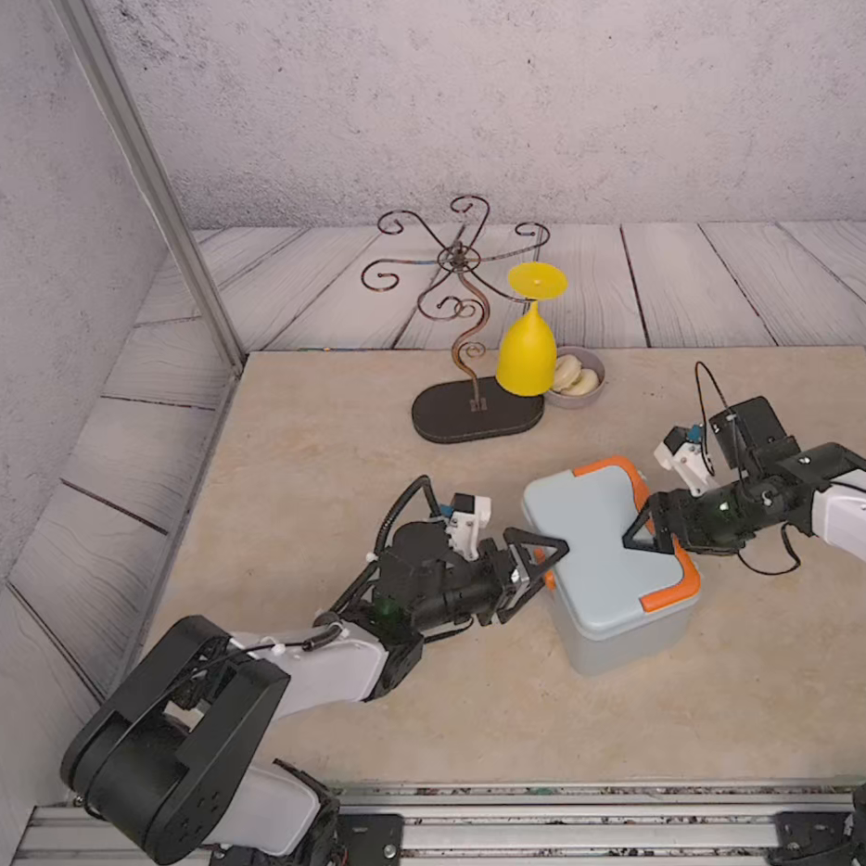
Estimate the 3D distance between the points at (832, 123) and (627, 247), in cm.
33.0
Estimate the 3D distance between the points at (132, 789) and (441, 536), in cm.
33.3
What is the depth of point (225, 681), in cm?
49.6
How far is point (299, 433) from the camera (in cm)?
113.5
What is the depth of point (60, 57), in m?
0.824
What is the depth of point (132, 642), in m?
0.954
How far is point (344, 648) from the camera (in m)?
0.598
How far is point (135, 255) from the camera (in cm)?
98.7
